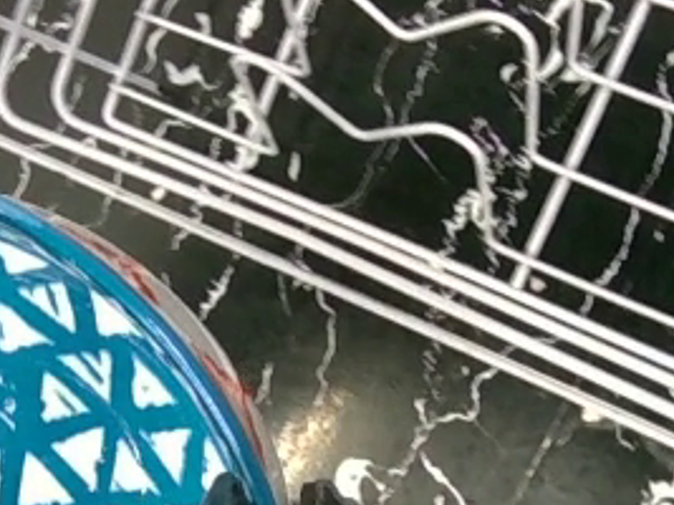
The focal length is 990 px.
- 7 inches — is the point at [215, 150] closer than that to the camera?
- no
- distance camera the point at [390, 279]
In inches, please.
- 12.7 inches
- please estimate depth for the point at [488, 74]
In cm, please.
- 36.5 centimeters
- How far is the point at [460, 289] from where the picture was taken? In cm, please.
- 36.5 centimeters
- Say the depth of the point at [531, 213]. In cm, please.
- 35.6 centimeters
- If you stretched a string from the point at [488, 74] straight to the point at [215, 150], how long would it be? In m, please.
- 0.110 meters
